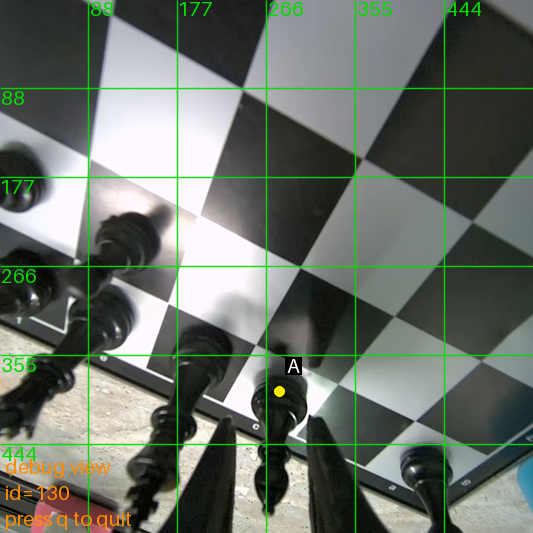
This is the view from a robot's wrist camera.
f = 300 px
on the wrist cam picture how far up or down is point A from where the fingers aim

Up by 0.4 cm.

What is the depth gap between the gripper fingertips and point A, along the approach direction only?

Approximately 1.2 cm.

